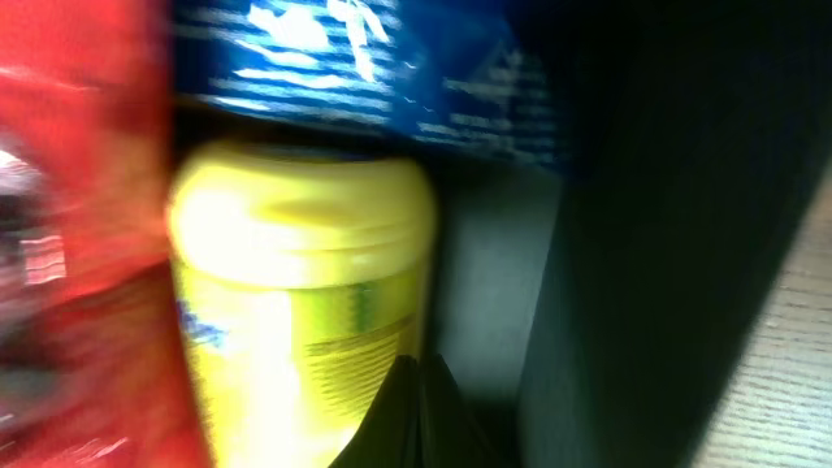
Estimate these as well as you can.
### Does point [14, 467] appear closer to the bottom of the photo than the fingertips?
yes

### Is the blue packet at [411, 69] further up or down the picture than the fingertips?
up

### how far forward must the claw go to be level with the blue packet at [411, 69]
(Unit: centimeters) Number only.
1.6

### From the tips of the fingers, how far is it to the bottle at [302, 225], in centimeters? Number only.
4.5

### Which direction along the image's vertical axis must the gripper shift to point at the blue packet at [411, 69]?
up

